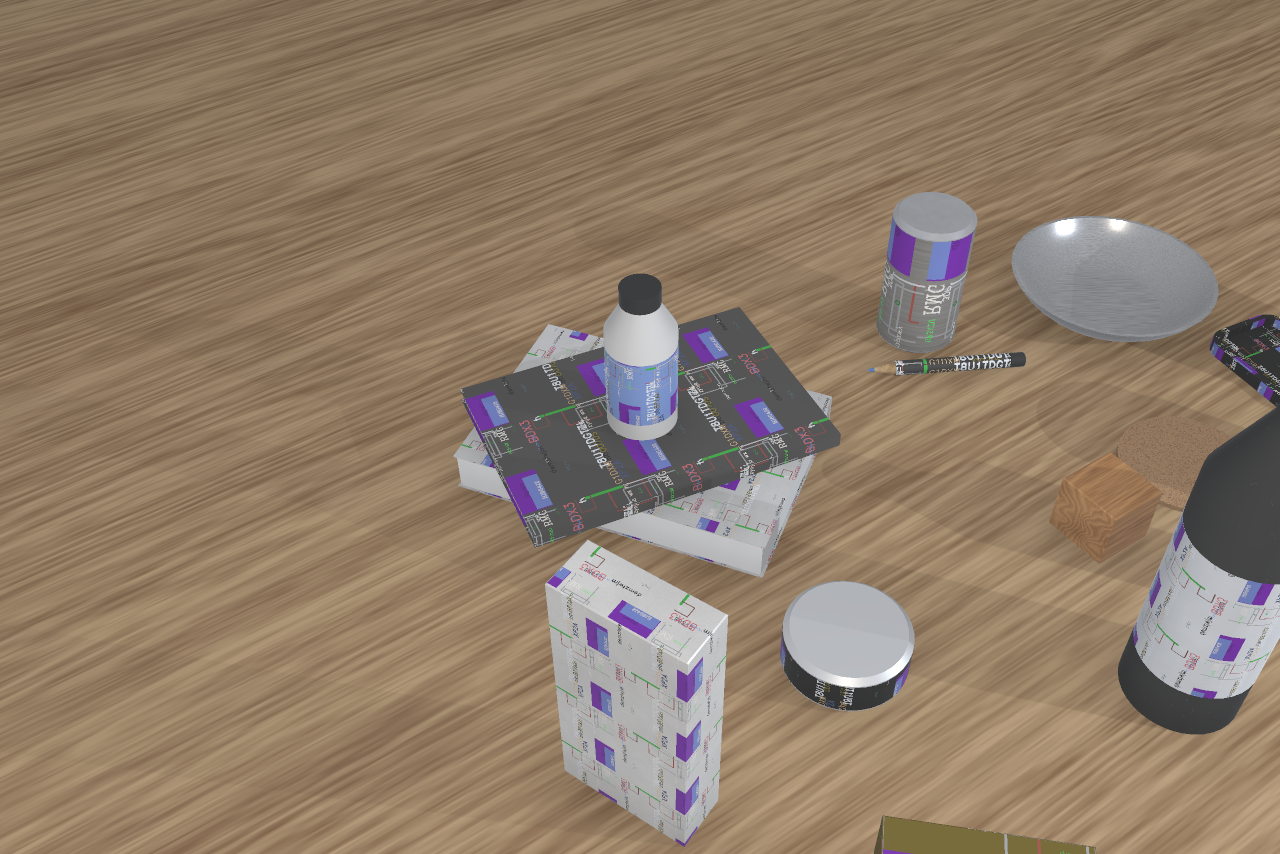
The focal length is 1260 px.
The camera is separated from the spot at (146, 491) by 95.8 cm.
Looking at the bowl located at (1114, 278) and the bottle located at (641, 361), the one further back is the bowl.
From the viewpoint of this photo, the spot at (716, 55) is 143.9 cm away.
